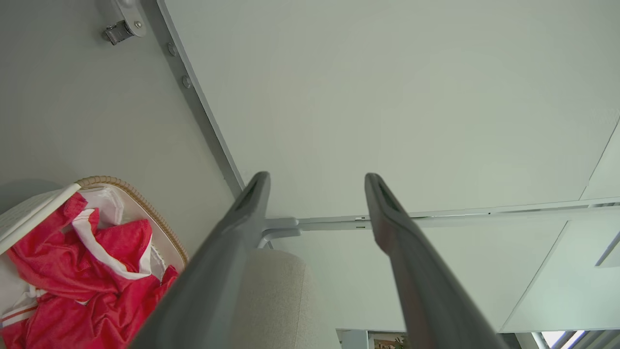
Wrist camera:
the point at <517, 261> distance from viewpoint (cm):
91.3
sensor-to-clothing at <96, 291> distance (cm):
35.0
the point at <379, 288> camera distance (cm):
120.0
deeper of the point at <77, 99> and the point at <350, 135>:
point at <350, 135>
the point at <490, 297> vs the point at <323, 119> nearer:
point at <323, 119>
